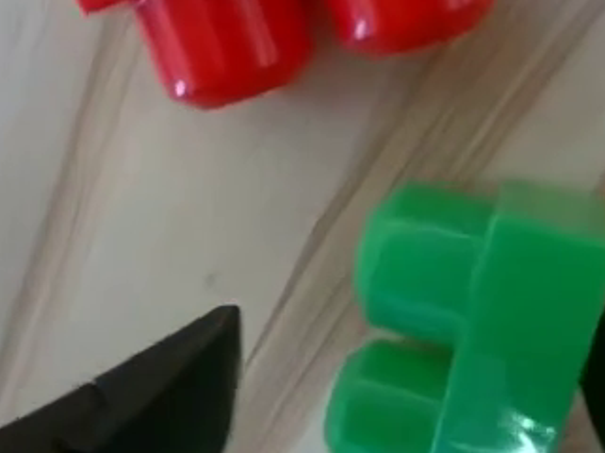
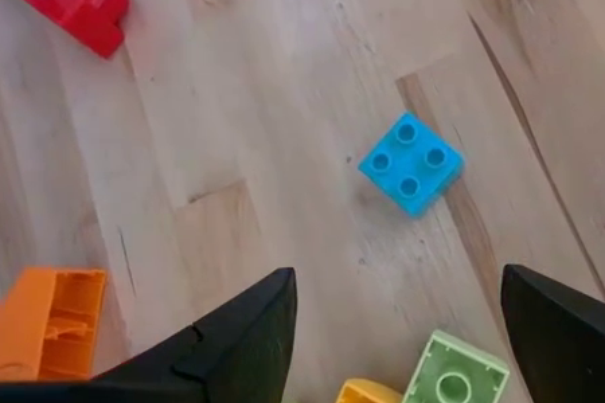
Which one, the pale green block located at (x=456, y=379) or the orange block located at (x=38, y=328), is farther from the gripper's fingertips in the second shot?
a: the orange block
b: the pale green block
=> a
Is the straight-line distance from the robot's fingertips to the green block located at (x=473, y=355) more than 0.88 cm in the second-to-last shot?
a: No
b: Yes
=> b
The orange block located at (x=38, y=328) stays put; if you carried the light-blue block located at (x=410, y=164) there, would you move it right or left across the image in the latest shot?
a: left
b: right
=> a
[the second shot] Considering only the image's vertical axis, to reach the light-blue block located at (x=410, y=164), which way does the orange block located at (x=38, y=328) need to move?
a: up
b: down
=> a
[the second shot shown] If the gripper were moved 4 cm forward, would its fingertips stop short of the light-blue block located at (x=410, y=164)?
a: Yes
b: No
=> a
